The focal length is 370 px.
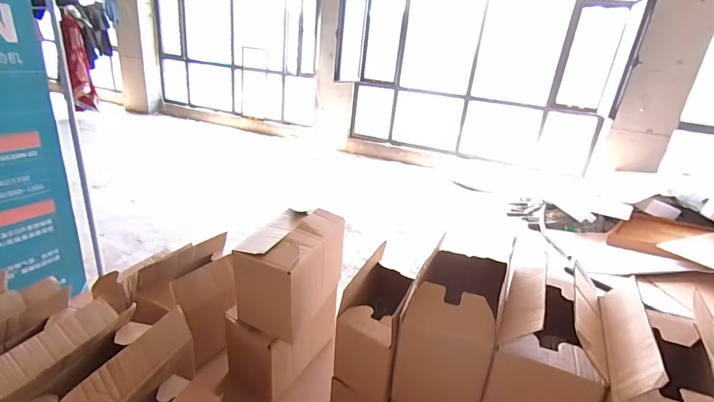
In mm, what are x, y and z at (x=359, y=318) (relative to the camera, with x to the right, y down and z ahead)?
(4, 192, 607)

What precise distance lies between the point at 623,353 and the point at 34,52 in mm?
1406

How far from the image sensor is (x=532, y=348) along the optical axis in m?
0.512

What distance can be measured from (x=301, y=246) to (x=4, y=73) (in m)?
0.905

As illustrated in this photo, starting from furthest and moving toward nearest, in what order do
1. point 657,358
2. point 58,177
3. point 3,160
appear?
point 58,177 → point 3,160 → point 657,358

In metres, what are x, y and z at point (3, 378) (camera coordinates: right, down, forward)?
(-0.507, 0.255, 0.532)

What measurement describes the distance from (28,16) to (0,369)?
0.904 meters

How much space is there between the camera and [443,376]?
22.28 inches

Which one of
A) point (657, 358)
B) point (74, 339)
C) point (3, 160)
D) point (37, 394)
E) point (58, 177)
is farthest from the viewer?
point (58, 177)

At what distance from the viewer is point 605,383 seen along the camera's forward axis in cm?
45.2

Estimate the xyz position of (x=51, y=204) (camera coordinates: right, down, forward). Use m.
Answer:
(-0.905, 0.011, 1.100)

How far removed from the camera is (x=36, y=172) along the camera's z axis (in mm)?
1035

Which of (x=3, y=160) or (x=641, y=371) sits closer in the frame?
(x=641, y=371)

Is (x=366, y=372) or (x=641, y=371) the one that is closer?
(x=641, y=371)

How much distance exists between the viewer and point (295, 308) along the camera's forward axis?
665mm

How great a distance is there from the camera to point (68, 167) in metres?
1.106

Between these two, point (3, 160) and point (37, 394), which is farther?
point (3, 160)

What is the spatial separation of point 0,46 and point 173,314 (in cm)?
82.9

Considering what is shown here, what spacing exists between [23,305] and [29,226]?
589 mm

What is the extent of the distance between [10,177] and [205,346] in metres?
0.733

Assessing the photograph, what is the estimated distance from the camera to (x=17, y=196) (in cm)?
101.3

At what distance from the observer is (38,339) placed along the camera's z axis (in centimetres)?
58.1

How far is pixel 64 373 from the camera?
0.570m
